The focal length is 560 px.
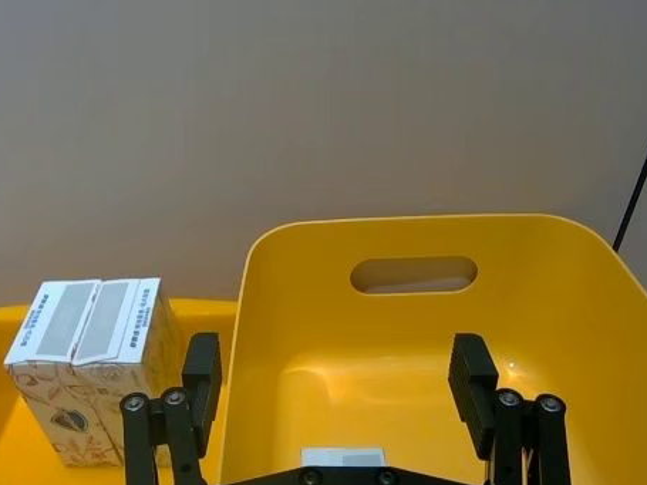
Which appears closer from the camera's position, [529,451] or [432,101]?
[529,451]

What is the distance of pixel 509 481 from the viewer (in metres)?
0.137

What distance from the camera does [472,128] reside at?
30.5 cm

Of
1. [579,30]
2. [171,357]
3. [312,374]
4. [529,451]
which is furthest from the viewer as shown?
[312,374]

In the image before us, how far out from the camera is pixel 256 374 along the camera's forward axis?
0.314 m

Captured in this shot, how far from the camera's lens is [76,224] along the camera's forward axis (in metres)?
0.347

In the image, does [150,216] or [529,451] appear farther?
[150,216]

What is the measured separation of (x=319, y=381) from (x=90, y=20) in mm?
260

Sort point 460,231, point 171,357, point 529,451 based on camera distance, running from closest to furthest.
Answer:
point 529,451
point 171,357
point 460,231

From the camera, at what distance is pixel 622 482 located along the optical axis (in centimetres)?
29.7

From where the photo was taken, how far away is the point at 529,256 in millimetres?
352

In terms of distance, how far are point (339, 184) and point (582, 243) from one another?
5.77 inches

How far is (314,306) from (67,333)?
0.152 m

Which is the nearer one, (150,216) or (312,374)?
(150,216)

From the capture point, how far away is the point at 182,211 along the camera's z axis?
1.119ft

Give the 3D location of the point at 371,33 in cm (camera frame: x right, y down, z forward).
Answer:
(2.3, -10.2, 27.2)

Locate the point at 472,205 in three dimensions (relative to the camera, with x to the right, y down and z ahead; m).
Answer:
(0.089, -0.022, 0.337)

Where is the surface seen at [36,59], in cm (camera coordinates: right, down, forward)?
(-14.8, -9.5, 28.0)

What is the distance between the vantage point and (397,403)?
1.219 ft

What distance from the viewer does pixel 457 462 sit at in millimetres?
340

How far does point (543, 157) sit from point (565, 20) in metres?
0.076

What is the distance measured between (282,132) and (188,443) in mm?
203

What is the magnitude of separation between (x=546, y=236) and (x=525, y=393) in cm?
10.8
